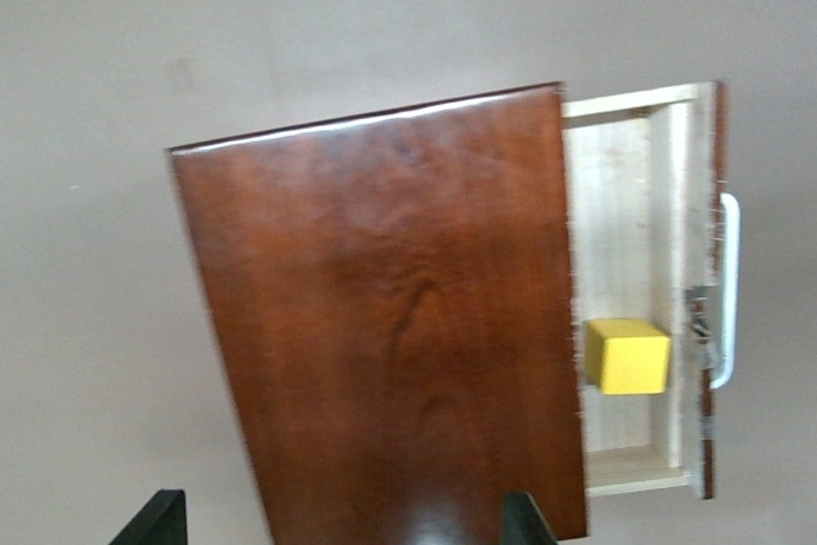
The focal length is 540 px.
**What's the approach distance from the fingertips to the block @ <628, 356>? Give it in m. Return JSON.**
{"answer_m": 0.258}

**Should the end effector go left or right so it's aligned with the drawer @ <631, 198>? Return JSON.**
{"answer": "right"}

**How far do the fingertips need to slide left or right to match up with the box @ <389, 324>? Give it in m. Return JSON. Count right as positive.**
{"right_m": 0.017}

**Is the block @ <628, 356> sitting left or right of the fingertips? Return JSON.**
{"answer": "right"}

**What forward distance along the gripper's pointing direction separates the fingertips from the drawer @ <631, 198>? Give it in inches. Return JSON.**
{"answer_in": 11.1}

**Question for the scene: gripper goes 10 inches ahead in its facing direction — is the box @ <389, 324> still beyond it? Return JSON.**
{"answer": false}

